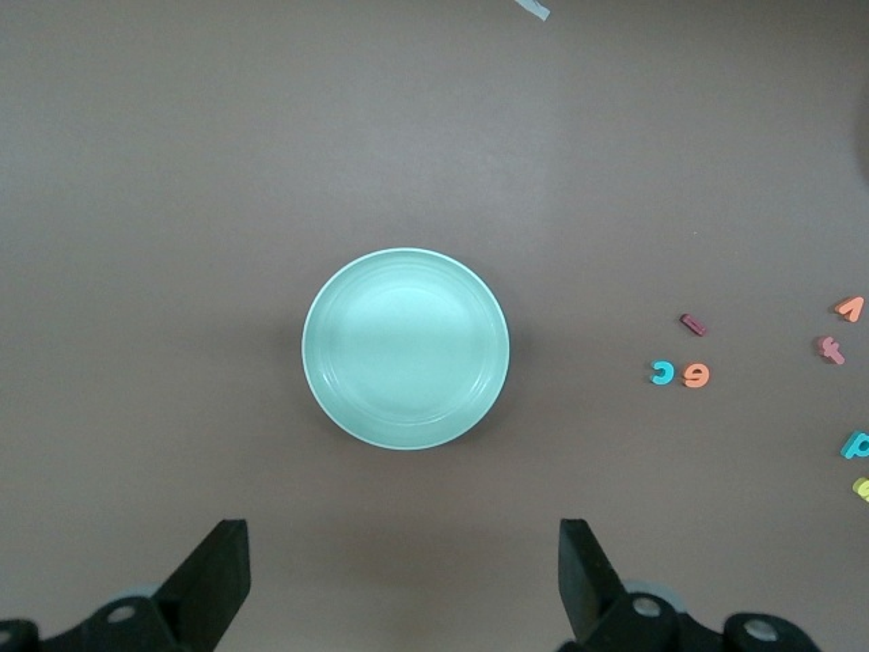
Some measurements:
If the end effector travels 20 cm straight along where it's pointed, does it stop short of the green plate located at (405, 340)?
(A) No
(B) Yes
B
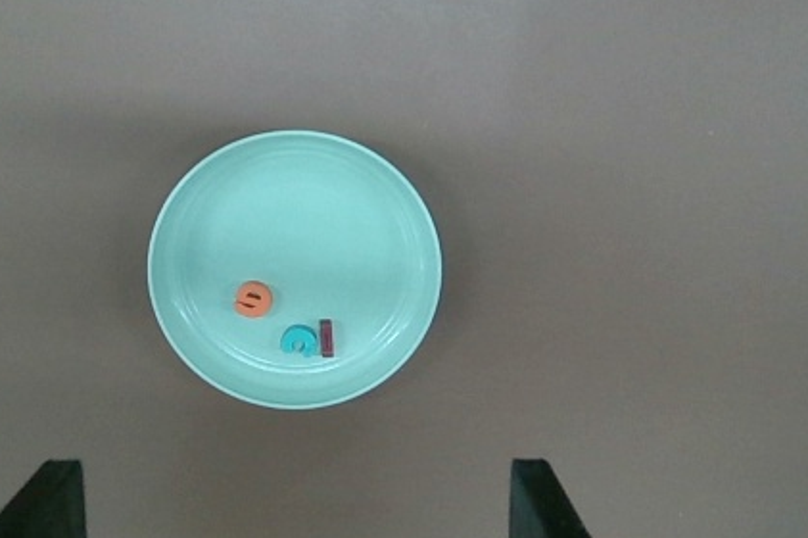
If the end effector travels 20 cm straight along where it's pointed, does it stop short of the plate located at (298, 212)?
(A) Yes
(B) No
A
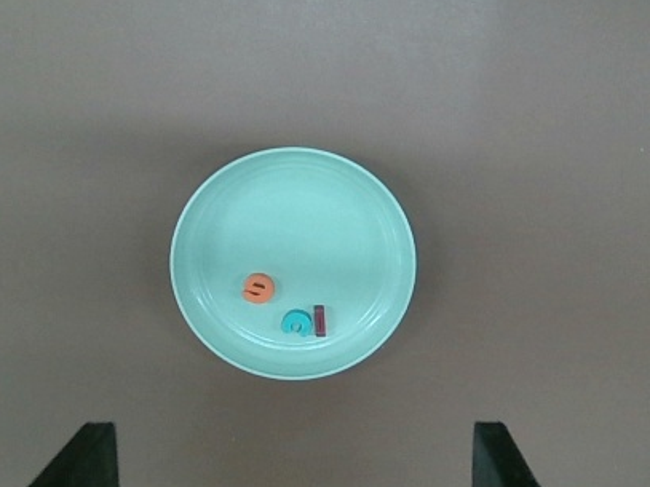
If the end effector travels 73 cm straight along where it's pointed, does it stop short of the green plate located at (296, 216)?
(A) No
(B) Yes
A
